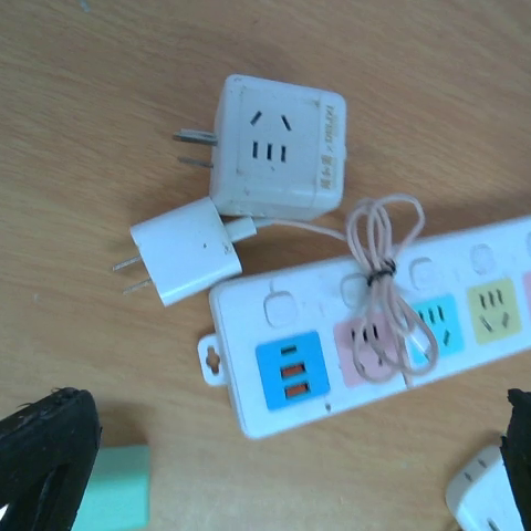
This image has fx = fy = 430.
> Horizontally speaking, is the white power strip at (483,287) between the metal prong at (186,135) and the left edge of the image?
no
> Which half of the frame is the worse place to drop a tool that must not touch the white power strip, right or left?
right
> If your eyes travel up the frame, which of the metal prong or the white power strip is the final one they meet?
the metal prong
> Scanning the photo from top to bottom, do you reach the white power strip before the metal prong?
no
